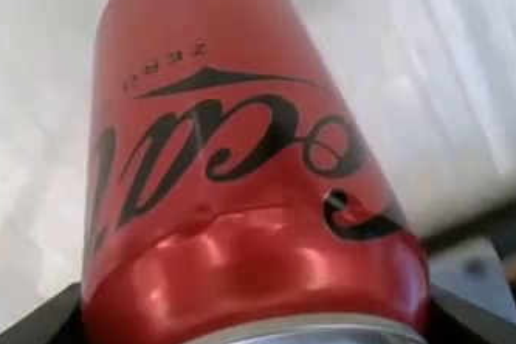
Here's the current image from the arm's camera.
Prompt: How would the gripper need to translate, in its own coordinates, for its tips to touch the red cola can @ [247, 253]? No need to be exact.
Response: Left 0 centimetres, up 3 centimetres and back 3 centimetres.

